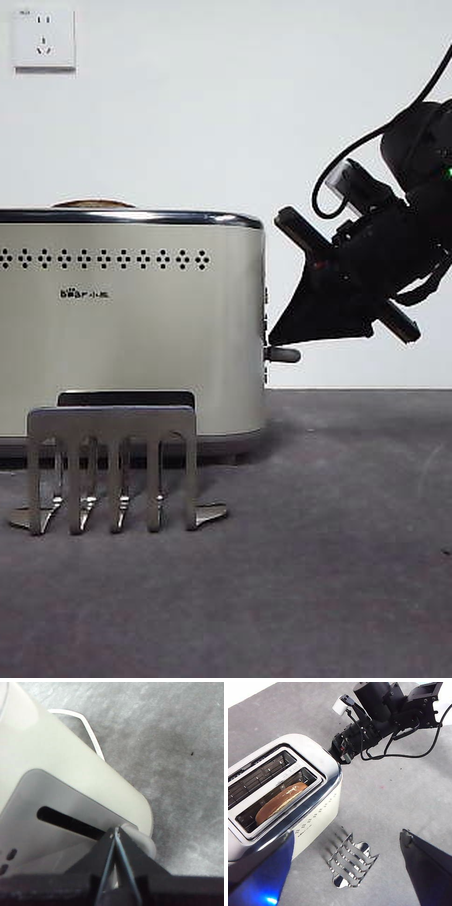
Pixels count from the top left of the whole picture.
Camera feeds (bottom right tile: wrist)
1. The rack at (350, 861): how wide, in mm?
Just about 87 mm.
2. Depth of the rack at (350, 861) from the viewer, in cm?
48.2 cm from the camera.
